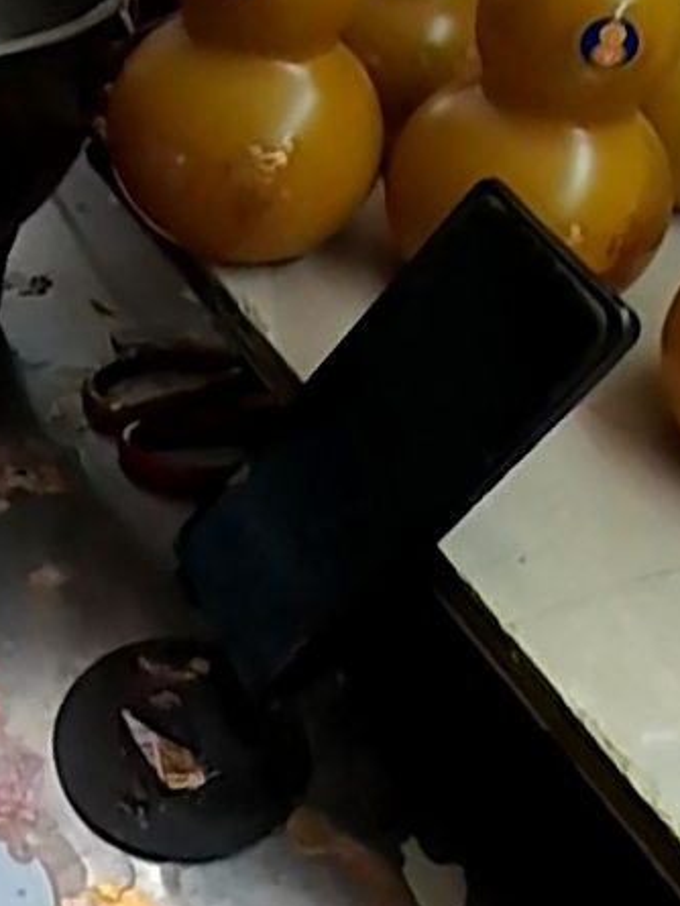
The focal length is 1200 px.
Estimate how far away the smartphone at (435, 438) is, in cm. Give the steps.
Edge pixels: (202, 619), (569, 251)
True size across the line of sight: about 15.9 cm
Apparent size = sqrt((569 - 202)^2 + (619 - 251)^2) = 520 px
Depth = focal length * true size / apparent size = 1200 * 15.9 / 520 = 36.7 cm
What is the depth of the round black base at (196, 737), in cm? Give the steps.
Edge pixels: (53, 751), (308, 751)
True size across the line of sight: about 9.4 cm
Apparent size = 308 - 53 = 255 px
Depth = focal length * true size / apparent size = 1200 * 9.4 / 255 = 44.2 cm
